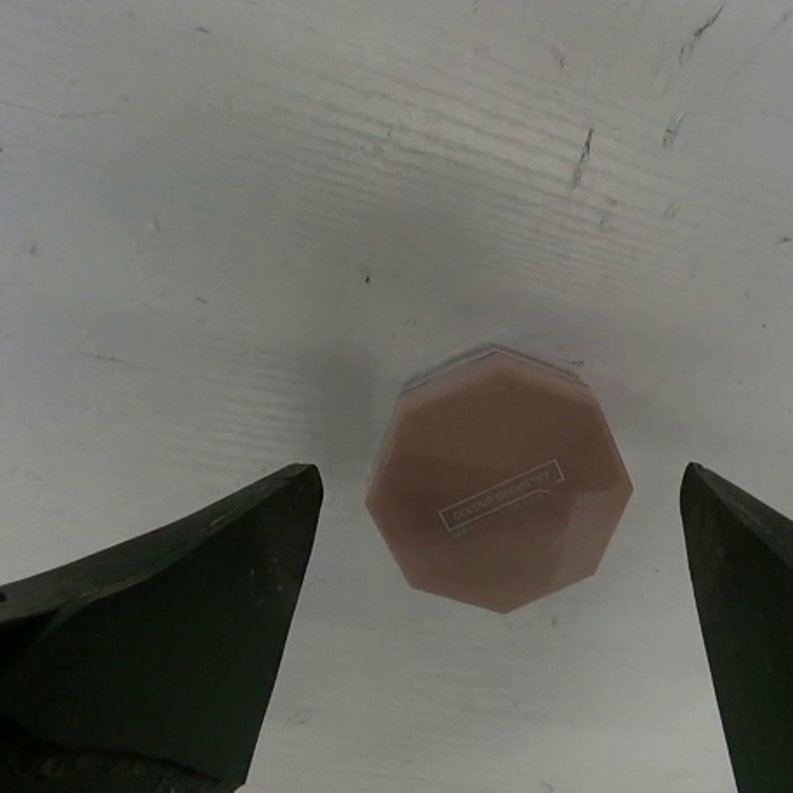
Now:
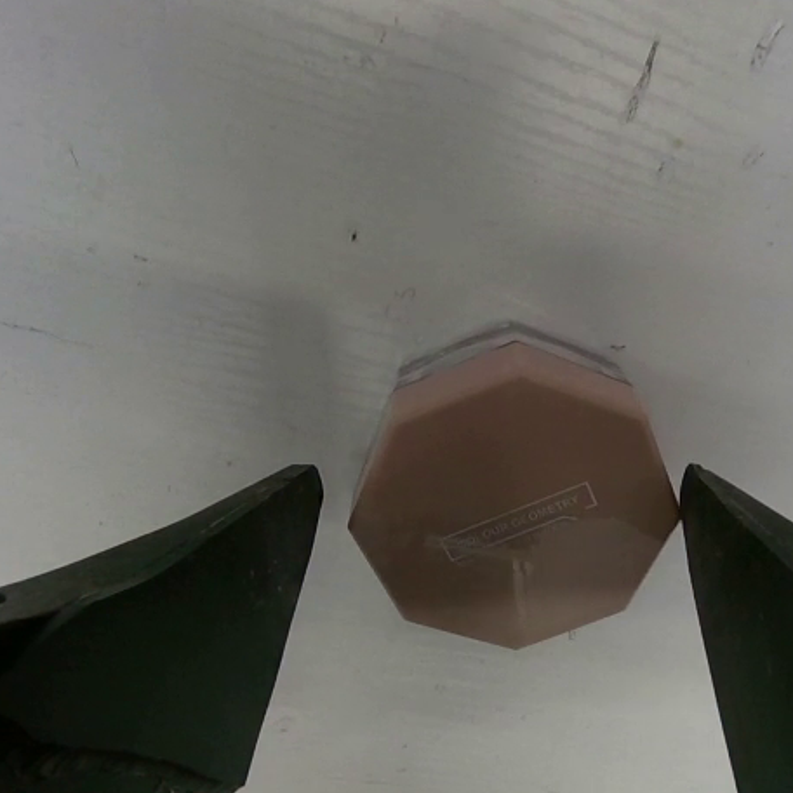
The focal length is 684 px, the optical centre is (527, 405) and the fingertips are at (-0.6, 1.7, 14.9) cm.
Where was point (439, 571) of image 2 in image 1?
[438, 541]
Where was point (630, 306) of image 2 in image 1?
[585, 329]
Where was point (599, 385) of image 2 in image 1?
[562, 382]
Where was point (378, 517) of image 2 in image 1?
[387, 495]
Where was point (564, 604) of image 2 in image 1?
[543, 569]
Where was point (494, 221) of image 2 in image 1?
[476, 265]
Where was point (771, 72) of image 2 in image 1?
[678, 148]
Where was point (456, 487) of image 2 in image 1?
[451, 465]
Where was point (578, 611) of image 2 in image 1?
[555, 575]
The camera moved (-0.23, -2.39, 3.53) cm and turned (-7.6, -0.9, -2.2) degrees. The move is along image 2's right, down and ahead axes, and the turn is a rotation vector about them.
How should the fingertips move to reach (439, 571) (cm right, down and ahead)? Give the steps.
In image 1: (438, 541)
Lens distortion: small
Corrected for the turn = (438, 541) rotated by (7.6, 0.9, 2.2) degrees = (447, 445)
Shift in y = 445 - 571 = -126 px
Pixels from centre = 445 - 405 = 40 px
Depth = (focal length · move down - pixels from centre · move ahead) / shift = (684 · (-2.39) - 40 · 3.53) / (-126) = (-1634.76 - 141.2) / (-126) = -1775.96 / (-126) = 14.1 cm
Right of the camera = (x - centre x) · depth / focal length = (439 - 527) · 14.1 / 684 = -1.8 cm
Down from the camera = (y - centre y) · depth / focal length = (571 - 405) · 14.1 / 684 = 3.4 cm
Offset = (right, down, depth) - fingertips = (-1.8, 3.4, 14.1) - (-0.6, 1.7, 14.9) = (-1.2, 1.7, -0.8) cm
Between the fingers? yes
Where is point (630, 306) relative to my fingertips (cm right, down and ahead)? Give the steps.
In image 1: (585, 329)
Lens distortion: small
Corrected for the turn = (585, 329) rotated by (7.6, 0.9, 2.2) degrees = (602, 238)
Shift in y = 238 - 306 = -68 px
Pixels from centre = 238 - 405 = -167 px
Depth = (focal length · move down - pixels from centre · move ahead) / shift = (684 · (-2.39) - (-167) · 3.53) / (-68) = (-1634.76 - (-589.51)) / (-68) = -1045.25 / (-68) = 15.4 cm
Right of the camera = (x - centre x) · depth / focal length = (630 - 527) · 15.4 / 684 = 2.3 cm
Down from the camera = (y - centre y) · depth / focal length = (306 - 405) · 15.4 / 684 = -2.2 cm
Offset = (right, down, depth) - fingertips = (2.3, -2.2, 15.4) - (-0.6, 1.7, 14.9) = (2.9, -3.9, 0.5) cm
Between the fingers? no
